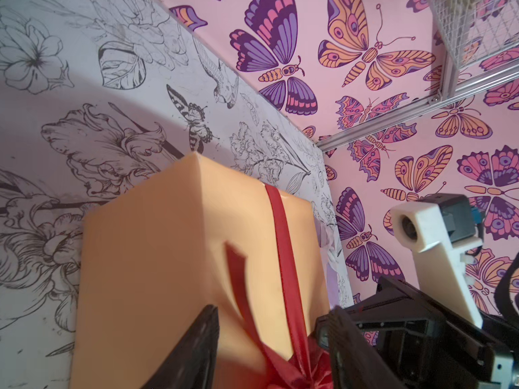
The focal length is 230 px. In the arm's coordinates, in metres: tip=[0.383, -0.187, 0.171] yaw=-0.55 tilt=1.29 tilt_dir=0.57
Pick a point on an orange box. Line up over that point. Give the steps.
Orange box: at (154, 264)
Spot straight below the gripper: (198, 324)
Error right in the image ~ -0.016 m
Error up in the image ~ 0.029 m
Image right, in the arm's axes = (cos(yaw), sin(yaw)) = (cos(-0.55), sin(-0.55)) = (0.853, -0.523)
Image up, in the arm's axes = (-sin(yaw), cos(yaw)) = (0.523, 0.853)
Move = error right * image right + error up * image up = -0.016 * (0.853, -0.523) + 0.029 * (0.523, 0.853) = (0.002, 0.033) m
Goal = tip + move = (0.383, -0.187) + (0.002, 0.033) = (0.385, -0.154) m
Length of the move = sqrt(0.002**2 + 0.033**2) = 0.033 m
Already lined up (within 0.02 m)? 0.033 >= 0.02, so no
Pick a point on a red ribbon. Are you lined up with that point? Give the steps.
Red ribbon: at (300, 375)
Spot straight below the gripper: (198, 324)
Error right in the image ~ 0.061 m
Error up in the image ~ -0.023 m
Image right, in the arm's axes = (cos(yaw), sin(yaw)) = (cos(-0.55), sin(-0.55)) = (0.853, -0.523)
Image up, in the arm's axes = (-sin(yaw), cos(yaw)) = (0.523, 0.853)
Move = error right * image right + error up * image up = 0.061 * (0.853, -0.523) + (-0.023) * (0.523, 0.853) = (0.040, -0.052) m
Goal = tip + move = (0.383, -0.187) + (0.040, -0.052) = (0.423, -0.239) m
Length of the move = sqrt(0.040**2 + (-0.052)**2) = 0.066 m
Lined up (within 0.02 m)? 0.066 >= 0.02, so no
